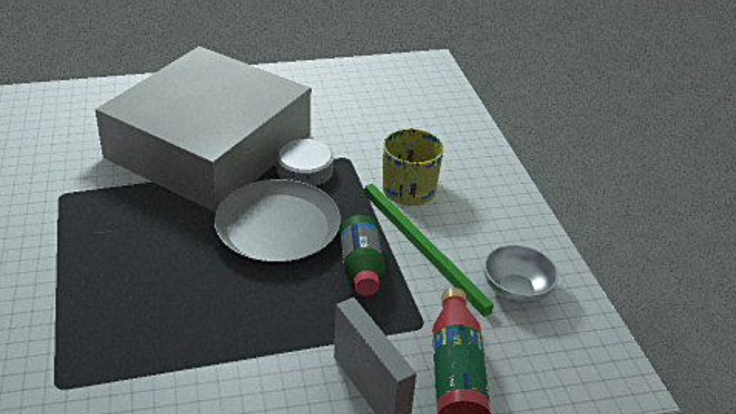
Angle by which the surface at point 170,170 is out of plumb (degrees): 0°
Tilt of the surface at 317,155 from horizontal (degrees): 0°
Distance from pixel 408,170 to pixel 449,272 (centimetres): 16.4 centimeters
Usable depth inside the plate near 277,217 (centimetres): 1.6 centimeters
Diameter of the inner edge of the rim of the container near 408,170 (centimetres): 8.1 centimeters
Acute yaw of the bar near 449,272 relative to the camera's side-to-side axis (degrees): 57°
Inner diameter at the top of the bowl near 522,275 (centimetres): 8.7 centimeters
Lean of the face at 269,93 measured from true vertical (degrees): 90°
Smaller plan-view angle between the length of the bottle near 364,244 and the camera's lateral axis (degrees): 84°
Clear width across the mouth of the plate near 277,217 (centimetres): 17.1 centimeters
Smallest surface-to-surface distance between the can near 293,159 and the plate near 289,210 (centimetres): 0.8 centimeters
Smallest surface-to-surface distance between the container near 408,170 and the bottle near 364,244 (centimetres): 9.3 centimeters
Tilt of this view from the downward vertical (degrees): 50°
